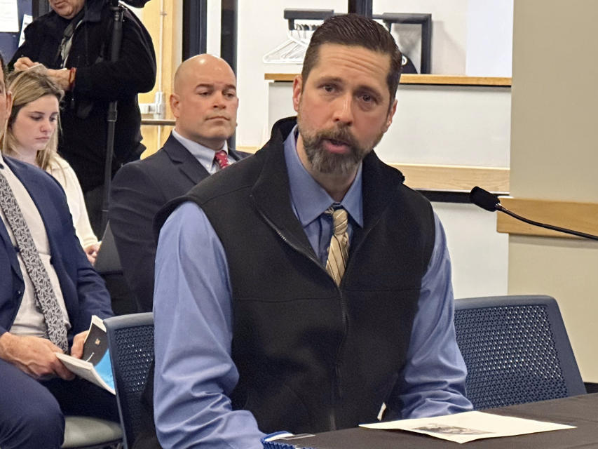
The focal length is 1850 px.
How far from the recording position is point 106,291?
17.5 feet

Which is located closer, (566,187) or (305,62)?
(305,62)

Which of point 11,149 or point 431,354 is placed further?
point 11,149

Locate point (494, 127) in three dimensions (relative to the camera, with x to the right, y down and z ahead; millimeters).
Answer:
(816, -405, 7743)

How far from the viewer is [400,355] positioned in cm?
315

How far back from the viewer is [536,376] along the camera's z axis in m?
3.73

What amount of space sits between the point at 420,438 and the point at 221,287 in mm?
797

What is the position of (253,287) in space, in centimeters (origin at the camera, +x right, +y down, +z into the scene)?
(-7, 10, 294)

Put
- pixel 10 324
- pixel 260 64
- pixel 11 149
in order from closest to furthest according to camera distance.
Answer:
pixel 10 324
pixel 11 149
pixel 260 64

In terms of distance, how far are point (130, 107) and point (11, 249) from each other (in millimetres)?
2880

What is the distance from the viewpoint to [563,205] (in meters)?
5.56

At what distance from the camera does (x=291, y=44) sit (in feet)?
30.7

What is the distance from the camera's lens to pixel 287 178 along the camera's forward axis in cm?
310

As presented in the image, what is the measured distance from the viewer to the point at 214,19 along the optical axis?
30.9 ft

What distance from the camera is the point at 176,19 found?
9513 millimetres

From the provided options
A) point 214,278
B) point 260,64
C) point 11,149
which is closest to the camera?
point 214,278

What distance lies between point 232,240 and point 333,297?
7.6 inches

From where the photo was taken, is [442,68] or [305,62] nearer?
[305,62]

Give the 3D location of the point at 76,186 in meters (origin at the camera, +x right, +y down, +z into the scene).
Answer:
(-0.87, -0.15, 7.25)

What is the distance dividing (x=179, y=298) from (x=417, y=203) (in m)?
0.62

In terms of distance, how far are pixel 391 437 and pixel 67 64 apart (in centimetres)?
566

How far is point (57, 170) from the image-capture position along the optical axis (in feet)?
23.7

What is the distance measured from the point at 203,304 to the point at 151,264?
8.51ft
